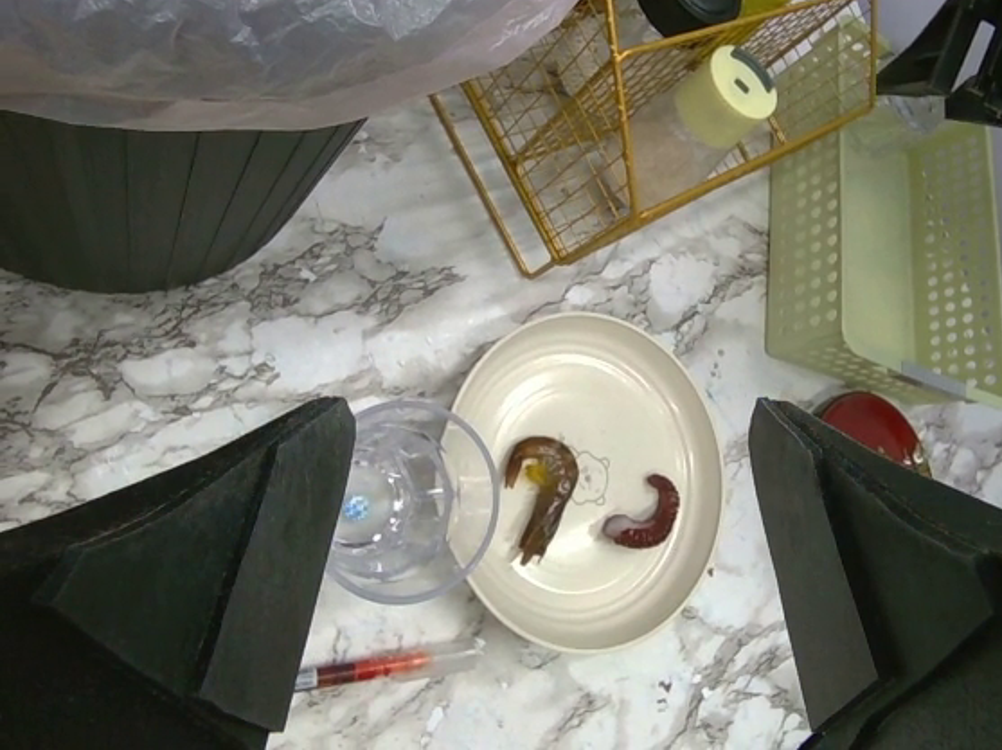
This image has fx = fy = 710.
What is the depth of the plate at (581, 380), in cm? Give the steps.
Physical size ~ 19.9 cm
Opposite edges: (577, 314), (606, 649)
Size in pixels = sqrt((606 - 577)**2 + (649 - 314)**2) = 336 px
Depth = focal length * physical size / size in pixels = 710 * 19.9 / 336 = 42.1 cm
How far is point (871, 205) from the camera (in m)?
0.68
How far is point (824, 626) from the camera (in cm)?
10.5
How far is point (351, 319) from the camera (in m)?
0.39
